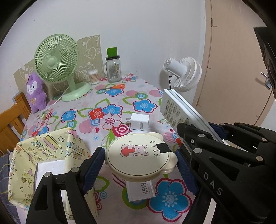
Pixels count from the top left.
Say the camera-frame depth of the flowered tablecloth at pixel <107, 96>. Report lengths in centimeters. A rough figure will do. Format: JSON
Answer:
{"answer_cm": 42}
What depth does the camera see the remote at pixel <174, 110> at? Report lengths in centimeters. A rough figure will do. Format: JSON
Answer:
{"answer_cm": 15}
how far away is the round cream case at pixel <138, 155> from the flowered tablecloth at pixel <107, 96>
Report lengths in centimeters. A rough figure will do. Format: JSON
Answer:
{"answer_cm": 36}
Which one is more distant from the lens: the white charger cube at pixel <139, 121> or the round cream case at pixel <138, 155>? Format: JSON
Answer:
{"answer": "white charger cube"}
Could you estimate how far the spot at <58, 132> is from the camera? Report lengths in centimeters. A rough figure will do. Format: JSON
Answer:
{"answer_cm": 16}
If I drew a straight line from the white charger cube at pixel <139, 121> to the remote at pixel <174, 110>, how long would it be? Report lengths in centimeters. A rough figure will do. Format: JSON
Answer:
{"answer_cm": 13}
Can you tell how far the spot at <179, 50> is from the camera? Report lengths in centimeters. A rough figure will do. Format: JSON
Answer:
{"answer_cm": 74}
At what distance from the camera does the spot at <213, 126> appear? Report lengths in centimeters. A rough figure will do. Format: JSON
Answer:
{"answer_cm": 11}
